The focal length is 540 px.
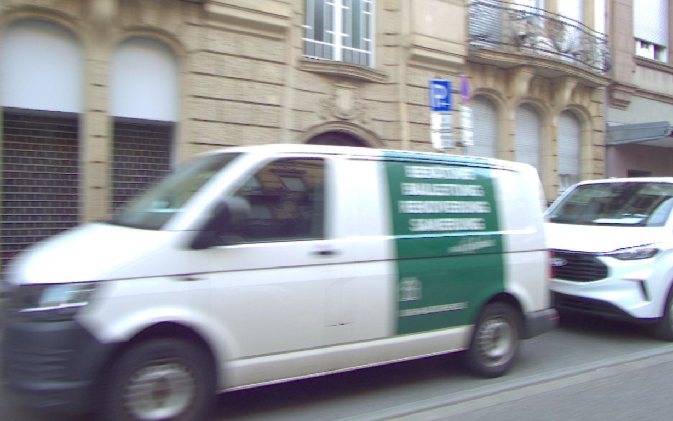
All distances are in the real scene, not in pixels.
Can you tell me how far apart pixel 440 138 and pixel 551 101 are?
17.8ft

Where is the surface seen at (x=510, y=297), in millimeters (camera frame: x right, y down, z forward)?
(1623, 785, 5177)

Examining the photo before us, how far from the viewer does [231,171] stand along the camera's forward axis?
11.7ft

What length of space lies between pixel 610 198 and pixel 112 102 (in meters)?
7.40

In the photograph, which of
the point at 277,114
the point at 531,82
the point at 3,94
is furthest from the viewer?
the point at 531,82

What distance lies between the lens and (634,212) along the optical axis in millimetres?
7255

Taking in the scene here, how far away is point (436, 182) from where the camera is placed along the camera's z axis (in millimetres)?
4567

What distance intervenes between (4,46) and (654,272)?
314 inches

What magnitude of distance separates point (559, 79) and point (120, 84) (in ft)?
29.1

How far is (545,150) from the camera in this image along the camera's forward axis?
39.1 ft

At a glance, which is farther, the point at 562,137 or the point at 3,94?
the point at 562,137

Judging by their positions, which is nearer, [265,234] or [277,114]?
[265,234]

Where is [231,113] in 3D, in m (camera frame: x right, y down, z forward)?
(-1.50, -1.33, 7.63)

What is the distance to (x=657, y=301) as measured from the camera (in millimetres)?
6389

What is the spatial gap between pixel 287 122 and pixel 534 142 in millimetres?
6266

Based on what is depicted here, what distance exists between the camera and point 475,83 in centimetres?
1048

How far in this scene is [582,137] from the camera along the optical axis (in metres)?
12.7

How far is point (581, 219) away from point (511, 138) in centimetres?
437

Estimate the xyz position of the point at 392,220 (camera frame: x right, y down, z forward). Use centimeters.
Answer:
(44, 7, 424)

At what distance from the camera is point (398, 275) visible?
415 cm

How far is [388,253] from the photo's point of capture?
4.18 metres

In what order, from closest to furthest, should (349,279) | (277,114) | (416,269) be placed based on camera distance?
(349,279), (416,269), (277,114)

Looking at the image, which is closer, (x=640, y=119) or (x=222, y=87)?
(x=222, y=87)
